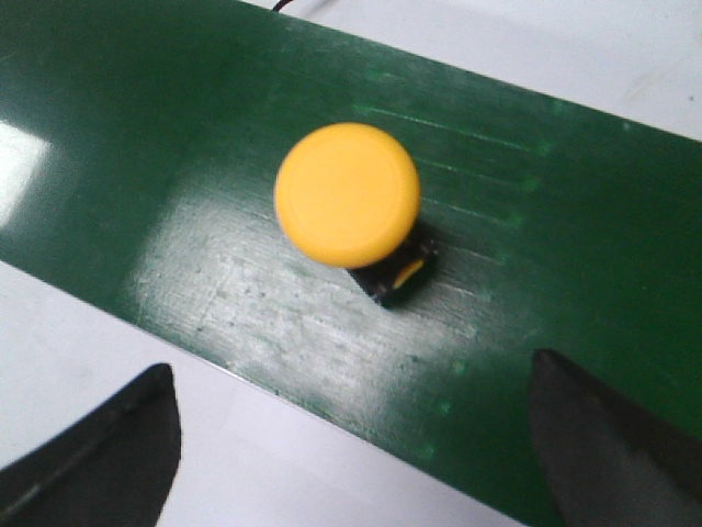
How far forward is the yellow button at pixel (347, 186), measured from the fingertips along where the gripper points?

Still 1.5 in.

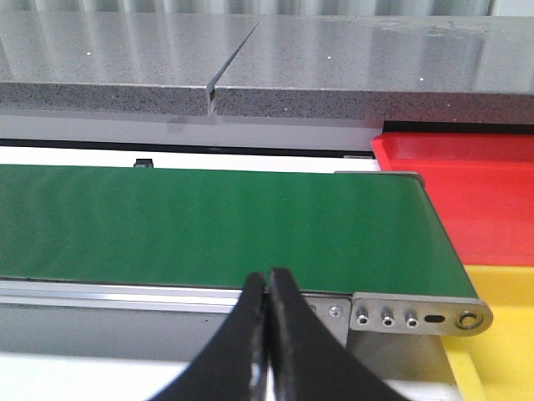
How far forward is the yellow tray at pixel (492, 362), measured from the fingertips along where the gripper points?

Still 5.0 in.

